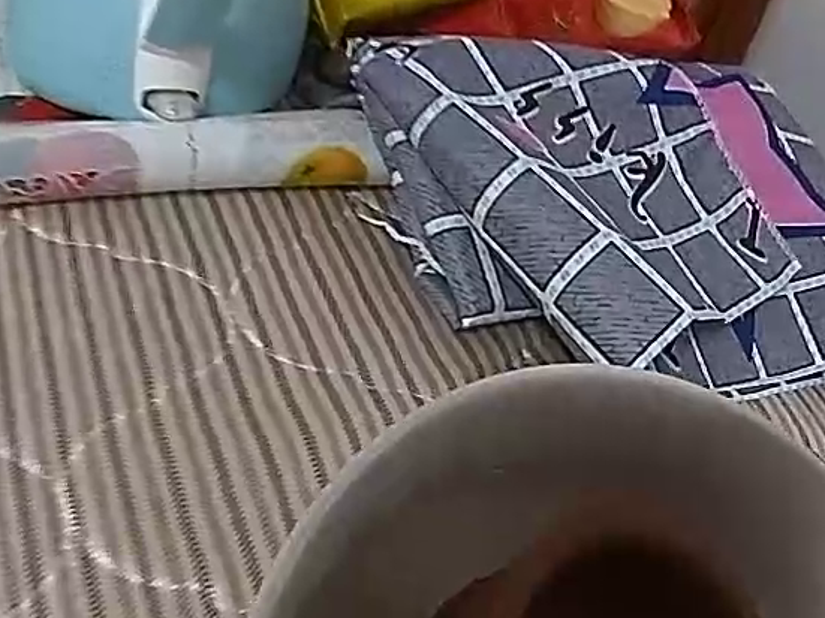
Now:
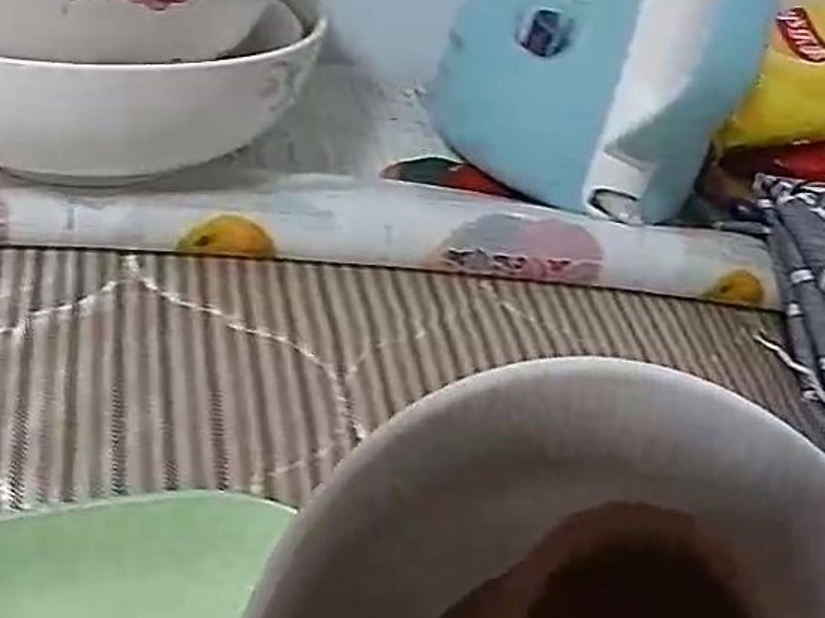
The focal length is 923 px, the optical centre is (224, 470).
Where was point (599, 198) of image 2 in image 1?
[150, 100]
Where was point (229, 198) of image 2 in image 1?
out of view
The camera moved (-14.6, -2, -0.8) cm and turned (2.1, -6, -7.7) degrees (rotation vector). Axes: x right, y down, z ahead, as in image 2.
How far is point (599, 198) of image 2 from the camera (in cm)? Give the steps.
In image 1: (150, 100)
Lens distortion: too large to triangulate
Depth ≈ 39.1 cm
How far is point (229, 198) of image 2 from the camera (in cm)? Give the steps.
In image 1: out of view, so can't triangulate
Depth ≈ 35.4 cm
